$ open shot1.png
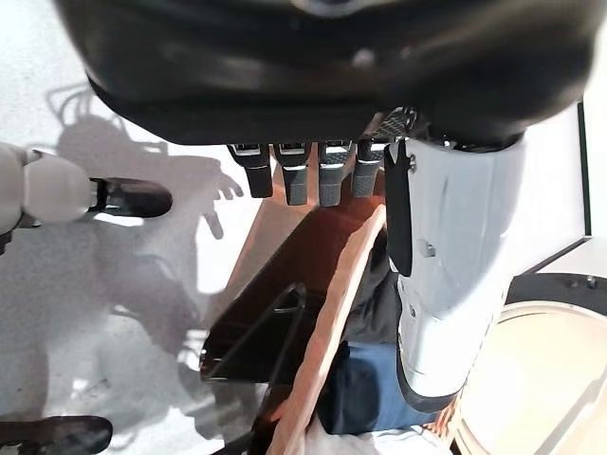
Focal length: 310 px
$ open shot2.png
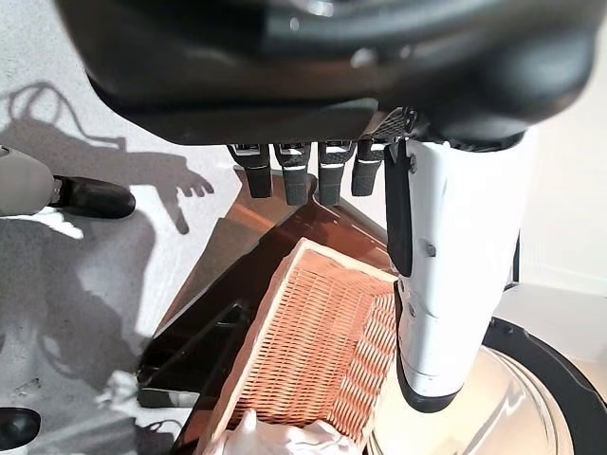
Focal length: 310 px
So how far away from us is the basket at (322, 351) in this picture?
427 millimeters

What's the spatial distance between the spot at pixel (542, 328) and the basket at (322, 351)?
1076 millimeters

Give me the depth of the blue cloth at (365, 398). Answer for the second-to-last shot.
309 millimeters

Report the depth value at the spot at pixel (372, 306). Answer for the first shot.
295 millimeters

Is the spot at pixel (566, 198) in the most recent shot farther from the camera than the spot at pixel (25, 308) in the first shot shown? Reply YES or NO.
YES

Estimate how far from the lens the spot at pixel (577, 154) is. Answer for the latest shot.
1233 millimeters

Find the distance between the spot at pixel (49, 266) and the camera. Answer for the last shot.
494 millimeters

